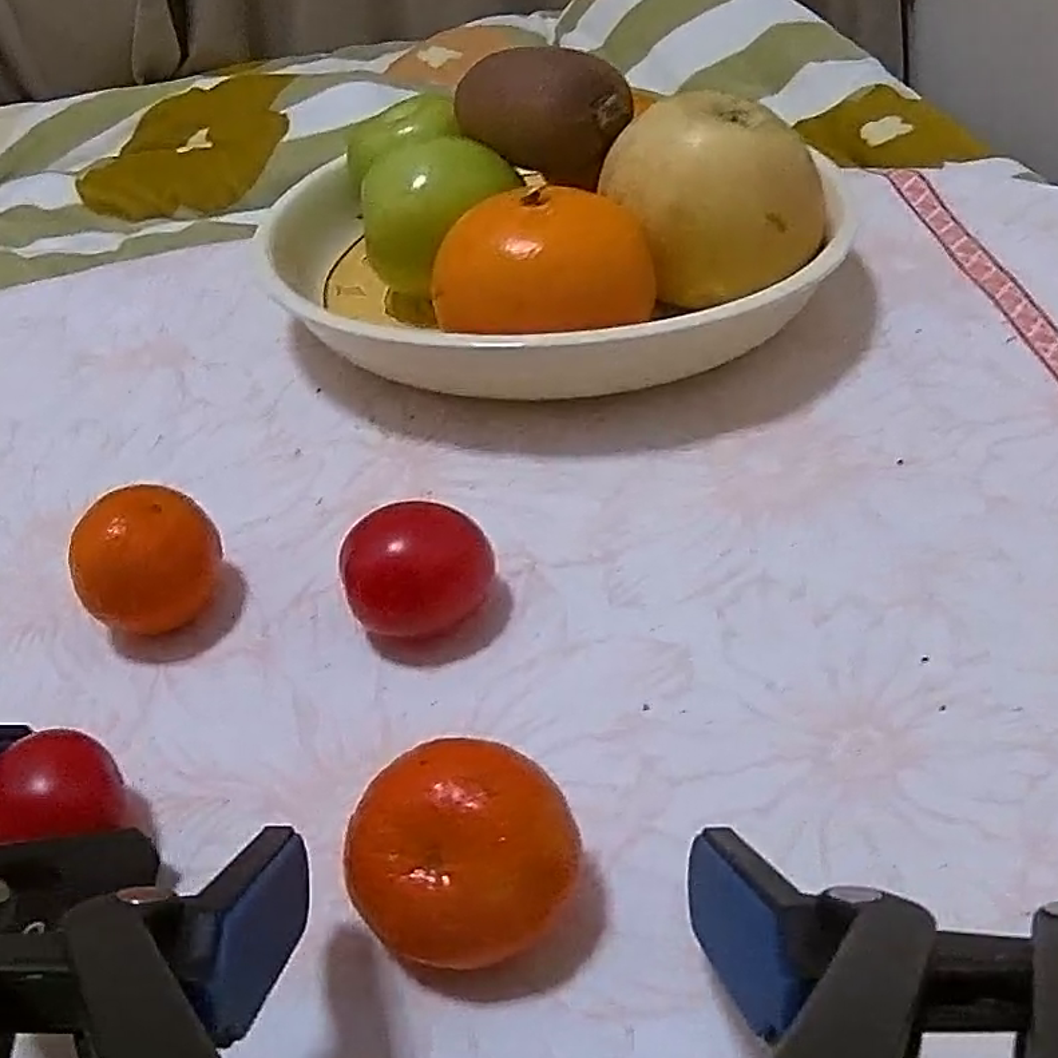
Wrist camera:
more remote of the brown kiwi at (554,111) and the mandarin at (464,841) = brown kiwi
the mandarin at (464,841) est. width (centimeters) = 4
